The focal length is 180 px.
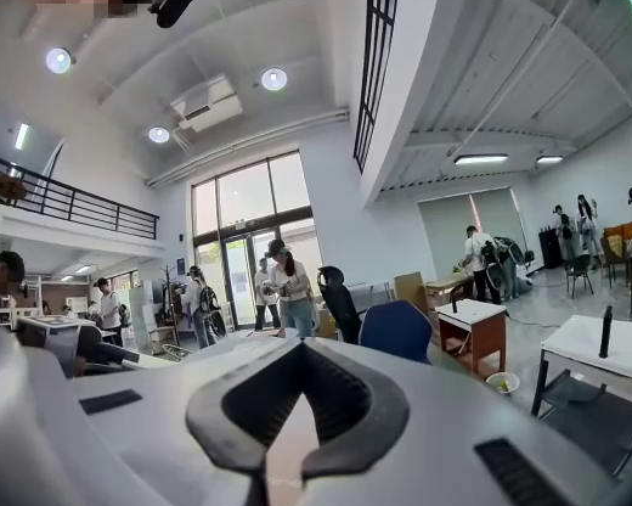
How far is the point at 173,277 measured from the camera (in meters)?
4.003

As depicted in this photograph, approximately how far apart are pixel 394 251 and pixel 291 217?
2.392 meters

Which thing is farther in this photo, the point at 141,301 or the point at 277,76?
the point at 141,301

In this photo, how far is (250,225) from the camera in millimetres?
4268

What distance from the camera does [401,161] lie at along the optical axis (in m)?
2.605

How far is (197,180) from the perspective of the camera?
14.434ft

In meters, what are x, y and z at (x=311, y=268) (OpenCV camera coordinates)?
(-0.093, 0.341, 4.067)

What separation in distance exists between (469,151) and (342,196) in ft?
8.223

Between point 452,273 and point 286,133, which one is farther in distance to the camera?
point 286,133

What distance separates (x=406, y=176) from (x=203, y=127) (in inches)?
185.01

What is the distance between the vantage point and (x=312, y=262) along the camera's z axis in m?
4.078

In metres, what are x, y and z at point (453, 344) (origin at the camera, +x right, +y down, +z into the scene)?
(1.403, 0.938, 1.530)

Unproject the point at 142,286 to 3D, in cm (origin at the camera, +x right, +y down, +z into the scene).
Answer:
(-452.2, 92.9, 367.8)

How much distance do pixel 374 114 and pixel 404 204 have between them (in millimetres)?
1992

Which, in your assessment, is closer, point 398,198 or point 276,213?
point 398,198

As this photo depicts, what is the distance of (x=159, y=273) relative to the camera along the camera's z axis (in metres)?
4.058

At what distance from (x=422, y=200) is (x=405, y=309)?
11.255 feet

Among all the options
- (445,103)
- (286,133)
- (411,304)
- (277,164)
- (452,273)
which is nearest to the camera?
(411,304)

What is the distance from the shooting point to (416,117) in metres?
1.369

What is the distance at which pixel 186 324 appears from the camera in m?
3.612

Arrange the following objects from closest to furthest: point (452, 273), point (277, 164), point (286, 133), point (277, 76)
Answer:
point (277, 76)
point (452, 273)
point (286, 133)
point (277, 164)

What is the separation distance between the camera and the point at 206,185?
4.513 metres

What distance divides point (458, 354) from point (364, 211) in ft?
9.855
